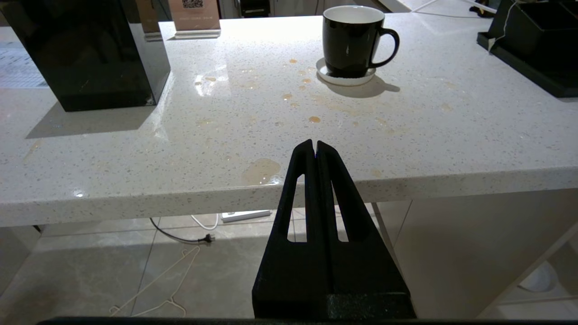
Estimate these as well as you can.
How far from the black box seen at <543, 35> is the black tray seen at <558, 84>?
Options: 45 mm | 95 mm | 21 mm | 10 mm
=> 95 mm
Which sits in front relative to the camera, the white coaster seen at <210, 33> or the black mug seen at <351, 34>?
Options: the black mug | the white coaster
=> the black mug
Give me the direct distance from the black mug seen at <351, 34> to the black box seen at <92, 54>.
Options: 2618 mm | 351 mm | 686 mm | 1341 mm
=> 351 mm
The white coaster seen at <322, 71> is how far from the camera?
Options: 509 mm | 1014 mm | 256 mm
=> 509 mm
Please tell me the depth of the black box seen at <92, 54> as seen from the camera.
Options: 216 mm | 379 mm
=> 379 mm
